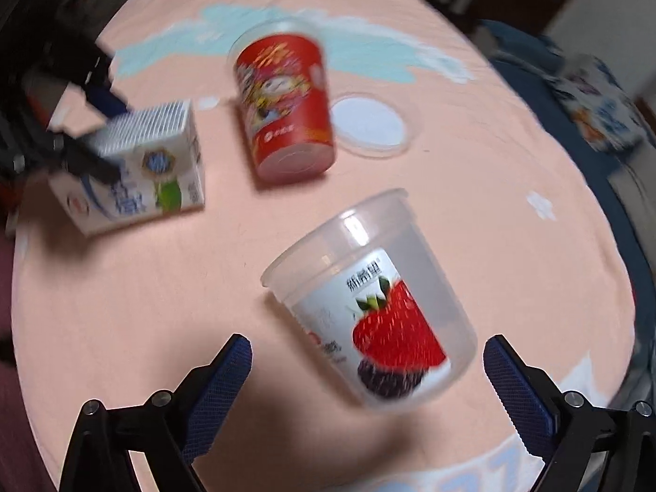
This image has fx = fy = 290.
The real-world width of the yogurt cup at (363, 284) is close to 2 in.
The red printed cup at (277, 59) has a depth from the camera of 6 in.
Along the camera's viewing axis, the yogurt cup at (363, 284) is 4 in out.
